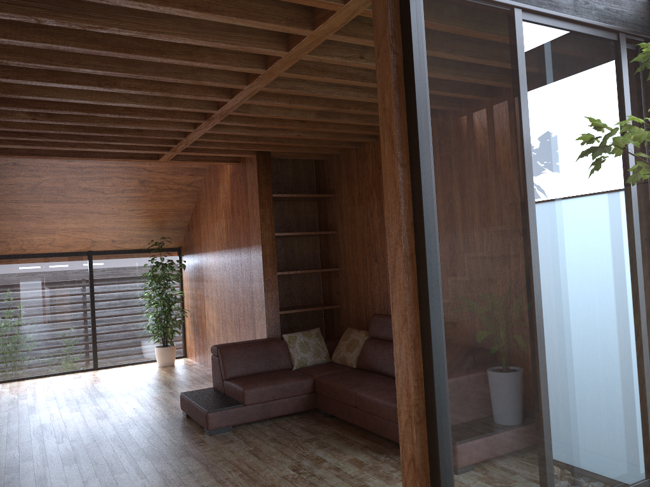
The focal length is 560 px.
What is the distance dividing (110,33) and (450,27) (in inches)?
65.3

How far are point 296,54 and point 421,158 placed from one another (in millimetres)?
1154

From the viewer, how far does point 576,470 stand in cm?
154

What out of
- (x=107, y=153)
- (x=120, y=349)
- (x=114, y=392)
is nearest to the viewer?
(x=107, y=153)

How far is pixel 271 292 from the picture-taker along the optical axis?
537 centimetres

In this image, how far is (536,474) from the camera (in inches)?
65.3

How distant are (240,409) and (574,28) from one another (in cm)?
360

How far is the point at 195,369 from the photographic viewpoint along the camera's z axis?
6.95 metres

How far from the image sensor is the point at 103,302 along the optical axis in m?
7.44

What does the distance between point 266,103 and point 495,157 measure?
224 cm

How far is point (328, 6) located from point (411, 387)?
1.56 metres

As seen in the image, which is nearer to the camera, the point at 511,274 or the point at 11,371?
the point at 511,274

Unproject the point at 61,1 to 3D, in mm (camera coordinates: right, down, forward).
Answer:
(-1116, -1005, 2306)

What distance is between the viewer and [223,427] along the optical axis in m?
4.22

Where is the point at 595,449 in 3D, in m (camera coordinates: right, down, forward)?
(0.69, 0.54, 1.48)

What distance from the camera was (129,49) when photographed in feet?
8.85

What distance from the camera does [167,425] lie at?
451 centimetres

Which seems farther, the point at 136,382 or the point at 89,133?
the point at 136,382

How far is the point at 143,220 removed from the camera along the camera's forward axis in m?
7.17

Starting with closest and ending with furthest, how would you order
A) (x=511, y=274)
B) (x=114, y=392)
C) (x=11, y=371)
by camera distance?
1. (x=511, y=274)
2. (x=114, y=392)
3. (x=11, y=371)

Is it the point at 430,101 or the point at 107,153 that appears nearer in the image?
the point at 430,101

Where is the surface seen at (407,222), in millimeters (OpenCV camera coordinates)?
(267, -87, 2057)

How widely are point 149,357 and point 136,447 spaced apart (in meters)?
3.85
